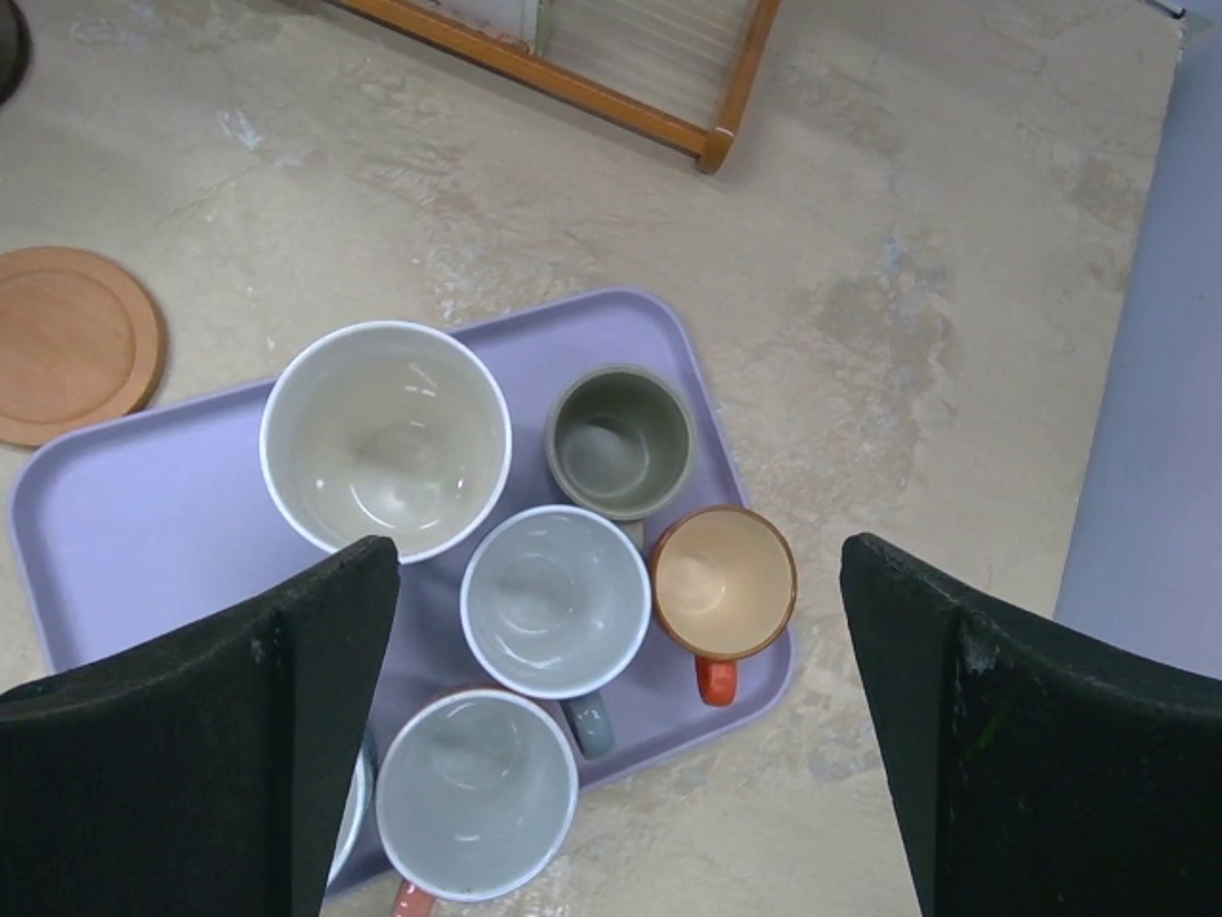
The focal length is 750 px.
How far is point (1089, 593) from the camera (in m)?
0.420
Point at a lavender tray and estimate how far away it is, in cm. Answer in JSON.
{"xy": [155, 491], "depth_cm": 32.7}
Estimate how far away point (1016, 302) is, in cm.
43.8
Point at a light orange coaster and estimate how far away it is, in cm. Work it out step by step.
Pixel: (83, 333)
Edges: (83, 251), (83, 425)
Size in the image = 425 - 251 = 174 px
True size ≈ 7.9 cm
Distance from the camera = focal length × true size / size in the image = 750 × 7.9 / 174 = 34.1 cm
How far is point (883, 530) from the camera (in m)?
0.399
